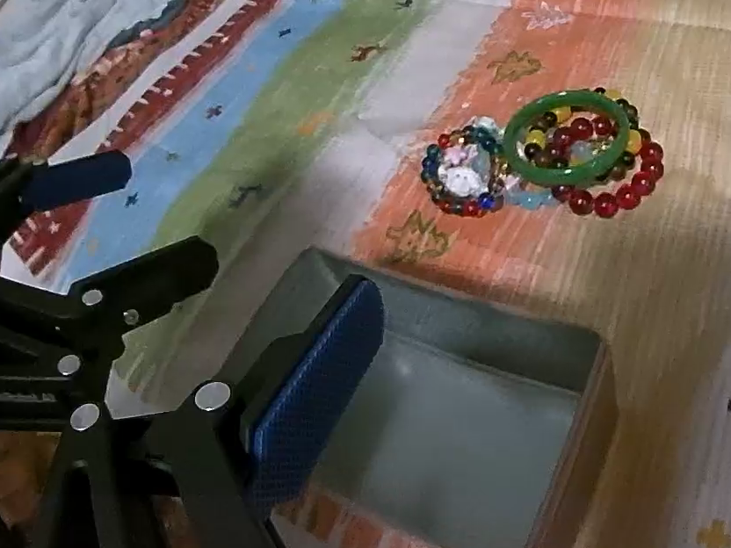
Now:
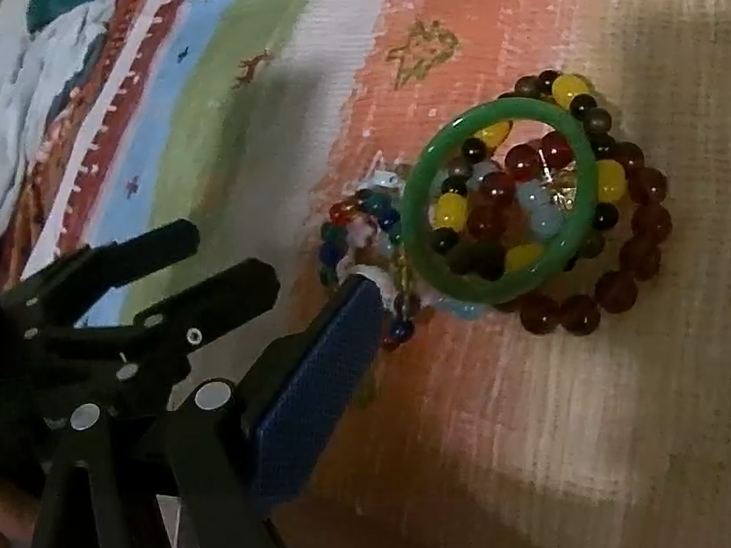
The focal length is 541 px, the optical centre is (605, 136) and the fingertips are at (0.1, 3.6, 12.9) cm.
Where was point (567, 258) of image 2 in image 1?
[602, 173]
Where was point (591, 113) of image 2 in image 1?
[627, 107]
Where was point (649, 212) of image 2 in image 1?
[651, 163]
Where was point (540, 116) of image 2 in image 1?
[595, 104]
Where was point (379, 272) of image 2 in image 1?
[471, 173]
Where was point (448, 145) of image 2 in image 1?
[534, 111]
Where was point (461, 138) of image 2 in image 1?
[543, 110]
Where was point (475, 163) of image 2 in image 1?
[550, 123]
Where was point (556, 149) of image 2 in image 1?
[601, 124]
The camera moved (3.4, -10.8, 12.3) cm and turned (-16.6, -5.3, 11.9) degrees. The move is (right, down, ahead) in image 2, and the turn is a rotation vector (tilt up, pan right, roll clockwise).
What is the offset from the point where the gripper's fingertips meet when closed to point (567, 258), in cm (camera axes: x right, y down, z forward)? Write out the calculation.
Match in image 1: (602, 173)
Lens distortion: small
Corrected for the turn = (602, 173) rotated by (16.6, 5.3, -11.9) degrees = (644, 10)
Disparity in y = 10 - 258 = -248 px
Pixels from centre = 10 - 136 = -126 px
Depth = (focal length × move down - pixels from centre × move ahead) / disparity = (541 × (-10.8) - (-126) × 12.3) / (-248) = (-5842.8 - (-1549.8)) / (-248) = -4293 / (-248) = 17.3 cm
Right of the camera = (x - centre x) × depth / focal length = (567 - 605) × 17.3 / 541 = -1.2 cm
Down from the camera = (y - centre y) × depth / focal length = (258 - 136) × 17.3 / 541 = 3.9 cm
Offset = (right, down, depth) - fingertips = (-1.2, 3.9, 17.3) - (0.1, 3.6, 12.9) = (-1.3, 0.3, 4.4) cm
Is that point where the fingertips would close? no
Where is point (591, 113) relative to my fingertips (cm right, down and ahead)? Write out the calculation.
Match in image 1: (627, 107)
Lens distortion: small
Corrected for the turn = (627, 107) rotated by (16.6, 5.3, -11.9) degrees = (656, -67)
Disparity in y = -67 - 113 = -180 px
Pixels from centre = -67 - 136 = -203 px
Depth = (focal length × move down - pixels from centre × move ahead) / disparity = (541 × (-10.8) - (-203) × 12.3) / (-180) = (-5842.8 - (-2496.9)) / (-180) = -3345.9 / (-180) = 18.6 cm
Right of the camera = (x - centre x) × depth / focal length = (591 - 605) × 18.6 / 541 = -0.5 cm
Down from the camera = (y - centre y) × depth / focal length = (113 - 136) × 18.6 / 541 = -0.8 cm
Offset = (right, down, depth) - fingertips = (-0.5, -0.8, 18.6) - (0.1, 3.6, 12.9) = (-0.6, -4.4, 5.7) cm
Is that point where the fingertips would close? no
